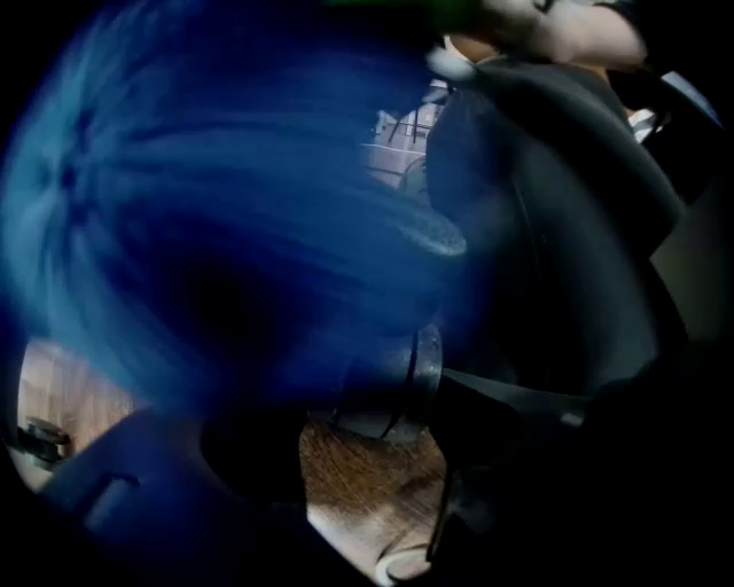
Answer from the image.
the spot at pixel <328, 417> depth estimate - 3.4 inches.
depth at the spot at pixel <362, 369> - 3.4 inches.
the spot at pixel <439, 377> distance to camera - 3.5 inches.
